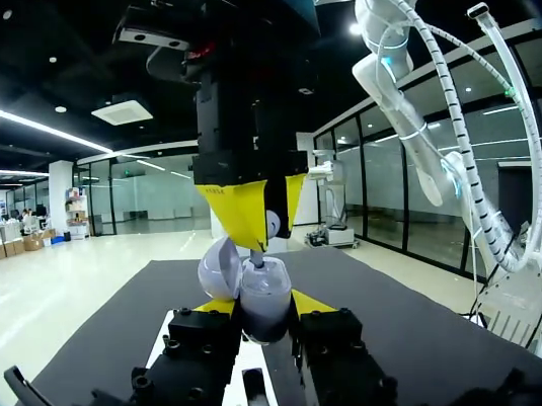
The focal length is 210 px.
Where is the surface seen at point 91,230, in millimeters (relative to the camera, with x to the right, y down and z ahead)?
(-4725, 656, 4120)

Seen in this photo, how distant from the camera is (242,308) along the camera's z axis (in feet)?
0.321

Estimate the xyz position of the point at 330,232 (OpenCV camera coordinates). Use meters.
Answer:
(0.836, 0.407, 2.891)

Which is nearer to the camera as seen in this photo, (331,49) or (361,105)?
(331,49)

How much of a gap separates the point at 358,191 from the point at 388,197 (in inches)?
28.56

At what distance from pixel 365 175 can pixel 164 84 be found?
3511 millimetres

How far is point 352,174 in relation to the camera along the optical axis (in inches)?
143.96

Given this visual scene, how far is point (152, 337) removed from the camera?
25.2 cm

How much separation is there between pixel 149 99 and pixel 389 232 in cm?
435.9

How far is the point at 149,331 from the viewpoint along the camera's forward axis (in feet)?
0.876

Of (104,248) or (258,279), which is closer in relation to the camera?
(258,279)

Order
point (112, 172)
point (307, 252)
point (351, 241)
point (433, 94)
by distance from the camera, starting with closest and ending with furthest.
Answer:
point (307, 252)
point (433, 94)
point (351, 241)
point (112, 172)

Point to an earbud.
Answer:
(259, 261)

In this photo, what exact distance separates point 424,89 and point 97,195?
6987mm

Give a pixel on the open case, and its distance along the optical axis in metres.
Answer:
(268, 315), 0.093 metres

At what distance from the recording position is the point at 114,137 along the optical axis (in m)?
3.815

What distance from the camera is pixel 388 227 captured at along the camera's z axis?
2802 mm

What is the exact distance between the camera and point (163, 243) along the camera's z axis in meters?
3.573

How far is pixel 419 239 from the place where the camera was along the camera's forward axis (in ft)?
7.262
